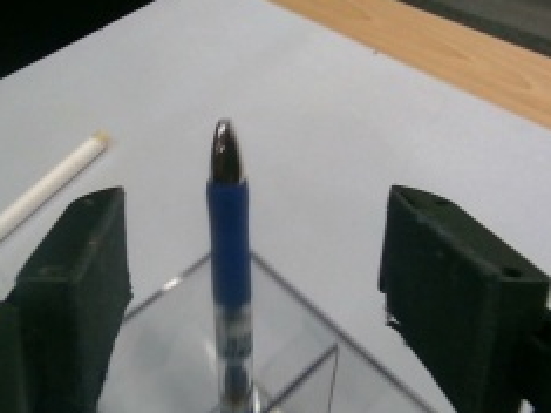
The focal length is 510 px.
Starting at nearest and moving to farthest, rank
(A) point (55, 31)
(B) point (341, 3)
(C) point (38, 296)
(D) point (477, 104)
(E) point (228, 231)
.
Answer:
(C) point (38, 296), (E) point (228, 231), (D) point (477, 104), (B) point (341, 3), (A) point (55, 31)

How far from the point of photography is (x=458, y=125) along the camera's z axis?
331 millimetres

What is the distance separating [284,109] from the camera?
34.8cm

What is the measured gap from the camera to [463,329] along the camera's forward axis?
79 millimetres

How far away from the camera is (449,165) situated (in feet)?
1.019

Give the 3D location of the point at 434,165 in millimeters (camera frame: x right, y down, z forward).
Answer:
(91, -24, 311)

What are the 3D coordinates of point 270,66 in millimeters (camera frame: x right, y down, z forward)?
(-4, -104, 380)

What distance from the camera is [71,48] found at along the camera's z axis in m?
0.412

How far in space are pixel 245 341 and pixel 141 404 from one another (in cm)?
4.3

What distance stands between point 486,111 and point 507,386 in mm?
292

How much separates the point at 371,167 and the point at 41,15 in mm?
637

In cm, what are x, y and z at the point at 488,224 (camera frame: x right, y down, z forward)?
(11.0, 0.9, 28.3)

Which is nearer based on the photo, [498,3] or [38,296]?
[38,296]

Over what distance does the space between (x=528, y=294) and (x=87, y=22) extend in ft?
2.865

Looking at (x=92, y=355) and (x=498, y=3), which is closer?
(x=92, y=355)

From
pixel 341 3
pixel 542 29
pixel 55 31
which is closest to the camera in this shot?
pixel 341 3

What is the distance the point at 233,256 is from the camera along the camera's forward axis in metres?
0.141

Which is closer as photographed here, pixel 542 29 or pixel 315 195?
pixel 315 195

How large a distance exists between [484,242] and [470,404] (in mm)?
24

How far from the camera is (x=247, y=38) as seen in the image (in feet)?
1.331

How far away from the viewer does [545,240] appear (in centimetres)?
27.5

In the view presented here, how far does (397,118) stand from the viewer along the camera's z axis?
0.338 m

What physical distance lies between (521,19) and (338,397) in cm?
168.2
